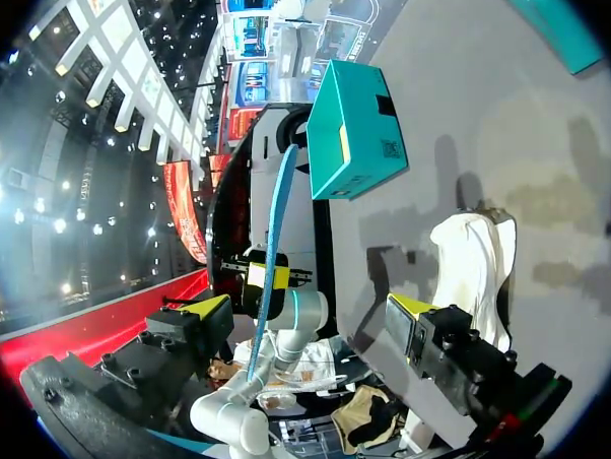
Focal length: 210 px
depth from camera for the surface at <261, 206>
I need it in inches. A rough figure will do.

around 103 inches

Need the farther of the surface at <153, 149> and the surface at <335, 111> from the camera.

the surface at <153, 149>

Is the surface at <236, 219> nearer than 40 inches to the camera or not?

no

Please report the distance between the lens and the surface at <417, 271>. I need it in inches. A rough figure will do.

around 16 inches

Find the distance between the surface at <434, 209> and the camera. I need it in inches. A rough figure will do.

around 14 inches

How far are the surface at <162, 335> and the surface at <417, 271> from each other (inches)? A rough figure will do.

around 18 inches

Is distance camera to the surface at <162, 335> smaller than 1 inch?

no

